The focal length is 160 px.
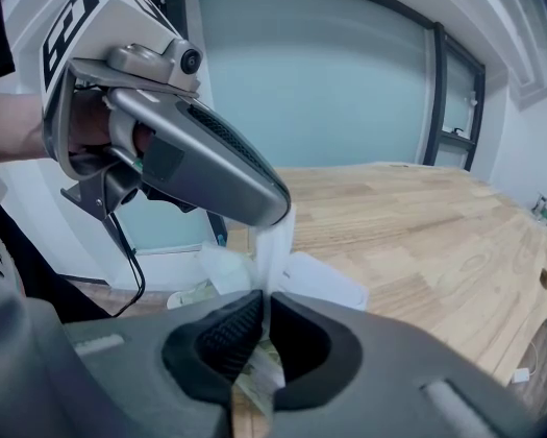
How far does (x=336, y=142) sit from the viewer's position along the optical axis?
926mm

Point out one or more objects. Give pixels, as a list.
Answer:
- greenish pack (257, 382)

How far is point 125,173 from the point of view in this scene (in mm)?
82

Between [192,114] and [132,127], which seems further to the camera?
[192,114]

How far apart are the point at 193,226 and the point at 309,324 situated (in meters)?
1.11

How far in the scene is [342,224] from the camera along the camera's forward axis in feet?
0.95

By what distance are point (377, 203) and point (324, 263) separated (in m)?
0.24

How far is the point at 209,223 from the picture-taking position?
1.02m

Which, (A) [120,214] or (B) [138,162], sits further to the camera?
(A) [120,214]

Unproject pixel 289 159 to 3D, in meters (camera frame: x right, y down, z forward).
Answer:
(0.101, -0.377, 0.953)

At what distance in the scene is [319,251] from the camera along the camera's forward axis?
237mm

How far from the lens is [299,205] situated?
1.163ft

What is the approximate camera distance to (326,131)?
881 mm

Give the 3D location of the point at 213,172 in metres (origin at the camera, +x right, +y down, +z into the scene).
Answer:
(-0.025, -0.020, 0.062)

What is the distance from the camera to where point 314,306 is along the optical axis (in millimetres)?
86

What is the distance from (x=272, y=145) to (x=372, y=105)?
2.372 ft

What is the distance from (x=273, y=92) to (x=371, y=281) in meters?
0.95

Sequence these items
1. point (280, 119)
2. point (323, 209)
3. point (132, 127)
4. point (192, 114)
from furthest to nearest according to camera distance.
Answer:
point (280, 119)
point (323, 209)
point (192, 114)
point (132, 127)
